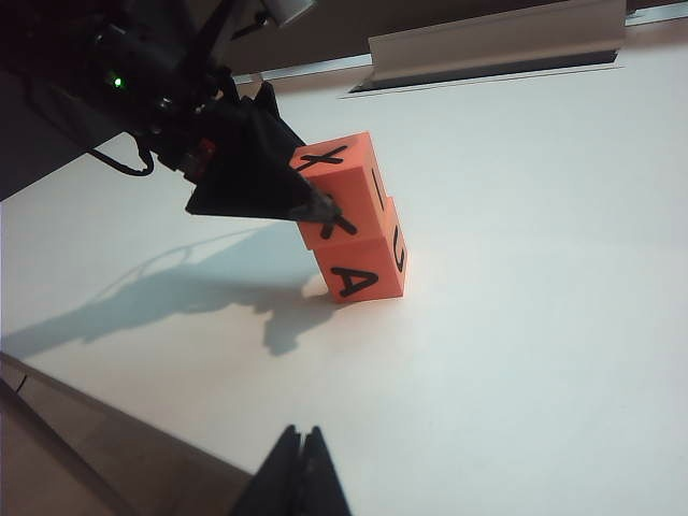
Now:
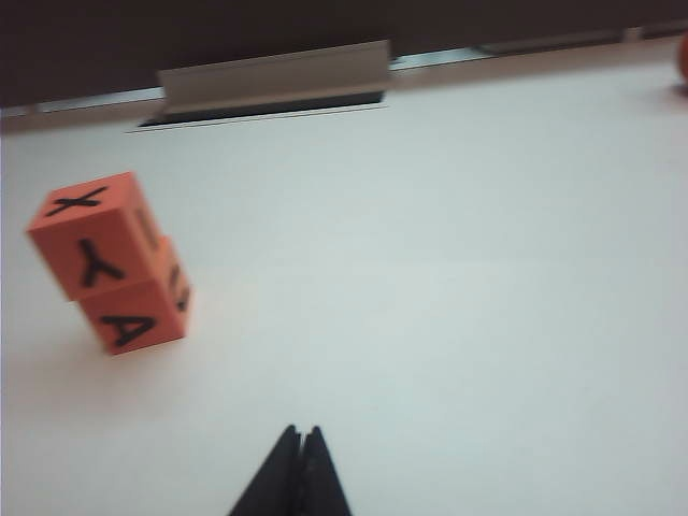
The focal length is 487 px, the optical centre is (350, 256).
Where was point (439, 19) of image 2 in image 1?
out of view
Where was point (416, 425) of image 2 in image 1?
[673, 432]
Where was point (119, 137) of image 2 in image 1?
[332, 102]
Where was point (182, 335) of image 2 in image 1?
[400, 294]
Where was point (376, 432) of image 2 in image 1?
[621, 431]
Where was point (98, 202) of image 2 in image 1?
[341, 160]
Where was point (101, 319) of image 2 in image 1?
[331, 270]
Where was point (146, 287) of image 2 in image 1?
[374, 244]
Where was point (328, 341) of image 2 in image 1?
[557, 322]
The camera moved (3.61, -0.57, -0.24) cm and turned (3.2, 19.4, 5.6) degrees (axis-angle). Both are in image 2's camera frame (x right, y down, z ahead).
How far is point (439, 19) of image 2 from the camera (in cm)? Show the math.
Same point in image 1: out of view, so can't triangulate
Depth by eye: about 67.7 cm
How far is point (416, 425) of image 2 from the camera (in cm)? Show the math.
Same point in image 1: (673, 432)
Lens distortion: small
Corrected for the turn = (673, 432) rotated by (-3.2, -19.4, -5.6) degrees = (491, 414)
Disparity in x = 491 - 416 = 75 px
Pixels from centre = 491 - 350 = 141 px
Depth = (focal length * move right - pixels from centre * move ahead) / disparity = (487 * 3.61 - 141 * (-0.24)) / 75 = (1758.07 - (-33.84)) / 75 = 1791.91 / 75 = 23.9 cm
